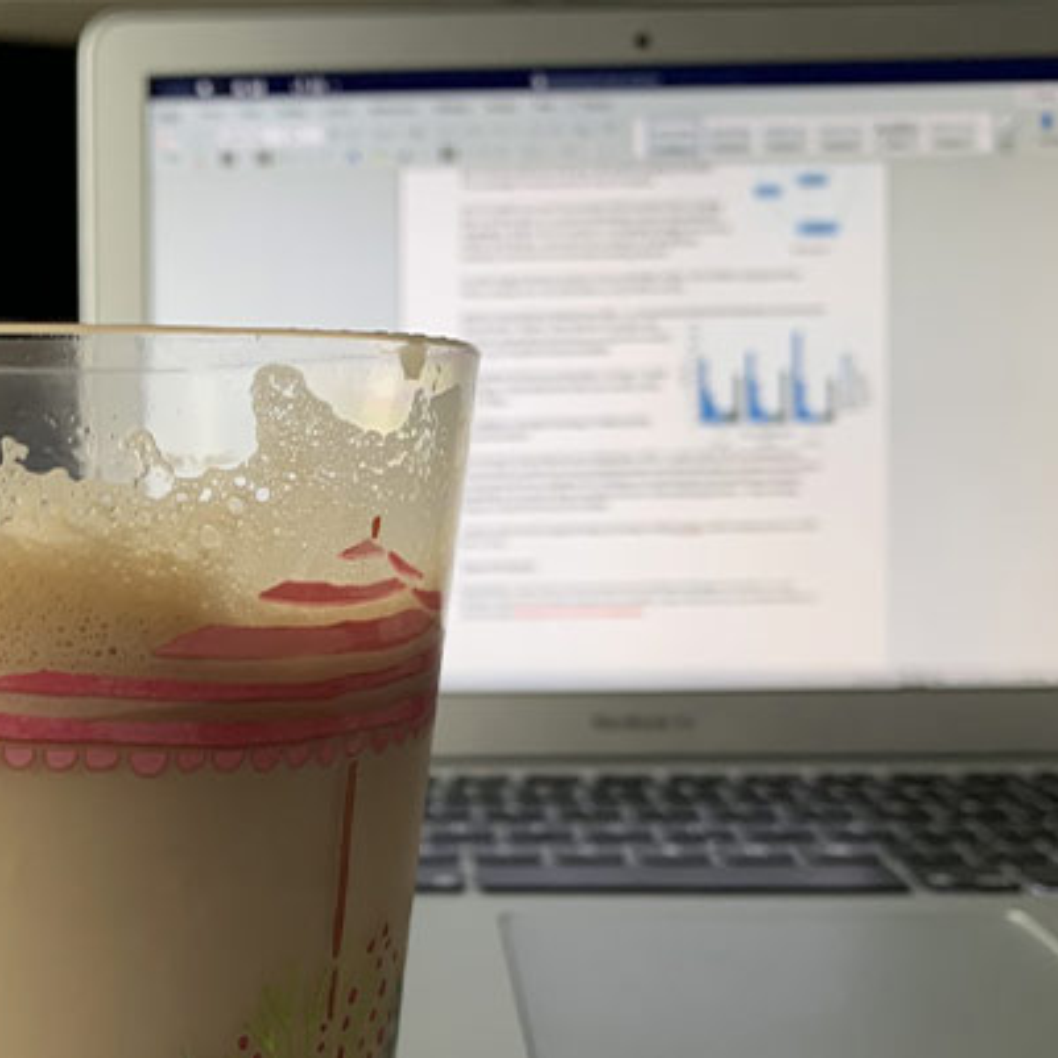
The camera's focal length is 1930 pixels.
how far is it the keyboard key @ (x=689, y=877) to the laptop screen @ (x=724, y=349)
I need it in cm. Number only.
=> 17.1
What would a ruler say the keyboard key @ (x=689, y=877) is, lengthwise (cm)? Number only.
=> 9.6
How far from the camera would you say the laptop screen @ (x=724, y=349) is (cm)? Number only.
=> 54.4
